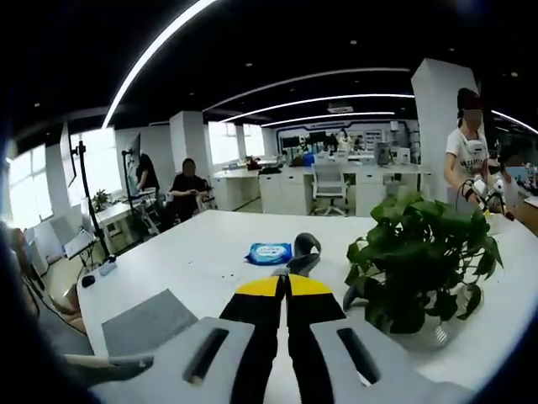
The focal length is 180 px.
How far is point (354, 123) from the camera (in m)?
5.092
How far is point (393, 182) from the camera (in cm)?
268.7
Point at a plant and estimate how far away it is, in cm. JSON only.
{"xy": [417, 260], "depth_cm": 19.8}
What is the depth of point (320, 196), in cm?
261.6
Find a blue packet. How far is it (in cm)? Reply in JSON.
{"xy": [269, 254], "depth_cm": 64.3}
